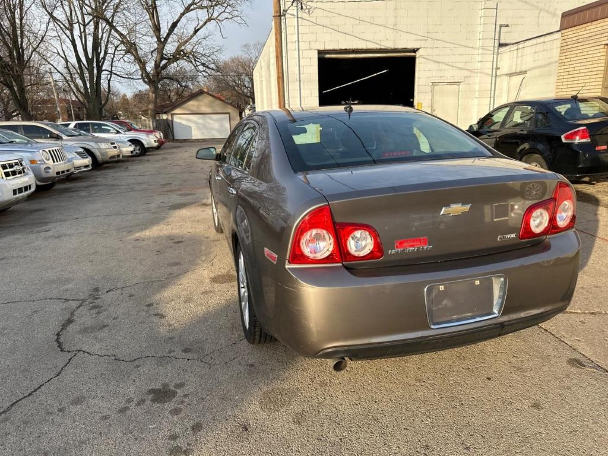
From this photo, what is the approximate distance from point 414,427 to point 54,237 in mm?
5744

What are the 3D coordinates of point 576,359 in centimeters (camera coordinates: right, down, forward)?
(170, 82, 260)

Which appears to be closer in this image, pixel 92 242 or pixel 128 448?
pixel 128 448

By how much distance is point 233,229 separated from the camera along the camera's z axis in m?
3.14

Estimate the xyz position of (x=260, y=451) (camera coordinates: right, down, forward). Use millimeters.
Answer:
(-212, 1084, 2020)

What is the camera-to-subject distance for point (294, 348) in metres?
2.16

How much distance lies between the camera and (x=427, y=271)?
6.66ft

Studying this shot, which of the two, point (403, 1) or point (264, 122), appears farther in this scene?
point (403, 1)

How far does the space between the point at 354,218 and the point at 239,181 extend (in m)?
1.46

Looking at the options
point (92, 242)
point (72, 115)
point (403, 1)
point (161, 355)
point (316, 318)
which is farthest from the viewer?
point (72, 115)

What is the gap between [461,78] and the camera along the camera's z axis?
51.5 ft

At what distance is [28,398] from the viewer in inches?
96.3

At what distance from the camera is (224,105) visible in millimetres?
42625

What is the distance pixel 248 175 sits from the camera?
3074 mm

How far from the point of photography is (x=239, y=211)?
9.73 ft

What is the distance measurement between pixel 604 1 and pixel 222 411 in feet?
39.6

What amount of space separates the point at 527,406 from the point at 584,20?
1176 cm

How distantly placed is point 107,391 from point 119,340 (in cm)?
62

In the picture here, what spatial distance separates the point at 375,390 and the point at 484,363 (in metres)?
0.75

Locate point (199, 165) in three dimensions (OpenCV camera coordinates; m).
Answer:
(-4.01, -2.40, 15.91)

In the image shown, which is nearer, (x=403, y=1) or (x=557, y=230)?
(x=557, y=230)

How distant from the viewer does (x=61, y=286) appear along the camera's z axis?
163 inches

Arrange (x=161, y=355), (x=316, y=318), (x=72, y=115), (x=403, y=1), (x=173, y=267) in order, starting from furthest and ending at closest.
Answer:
1. (x=72, y=115)
2. (x=403, y=1)
3. (x=173, y=267)
4. (x=161, y=355)
5. (x=316, y=318)
